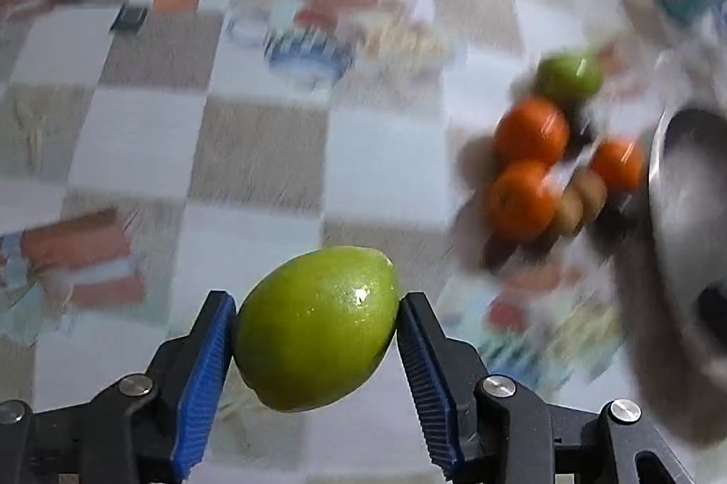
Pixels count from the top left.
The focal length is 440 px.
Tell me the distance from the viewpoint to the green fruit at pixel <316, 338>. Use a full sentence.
The z-distance from the camera to the green fruit at pixel <316, 338> is 9.5 centimeters.
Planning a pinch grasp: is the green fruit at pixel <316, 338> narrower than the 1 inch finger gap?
no
